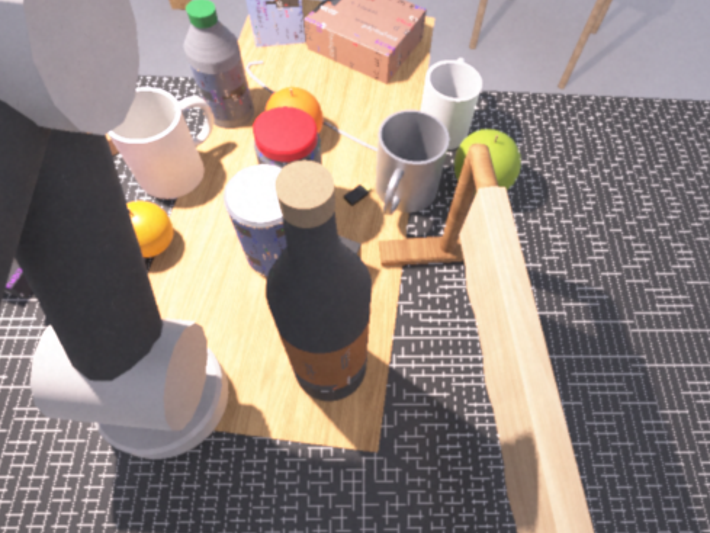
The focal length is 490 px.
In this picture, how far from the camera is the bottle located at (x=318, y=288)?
The range from the camera to the bottle located at (x=318, y=288) is 0.311 metres.
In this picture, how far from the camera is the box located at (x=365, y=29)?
The range from the camera to the box located at (x=365, y=29) is 0.702 metres.
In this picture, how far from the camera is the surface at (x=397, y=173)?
The range from the camera to the surface at (x=397, y=173) is 0.542 metres.
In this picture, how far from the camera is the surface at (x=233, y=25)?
The range from the camera to the surface at (x=233, y=25) is 1.994 metres.
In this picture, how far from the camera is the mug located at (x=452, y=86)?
The range from the camera to the mug located at (x=452, y=86) is 0.651 metres.
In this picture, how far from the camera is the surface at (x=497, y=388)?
The range from the camera to the surface at (x=497, y=388) is 0.370 metres.
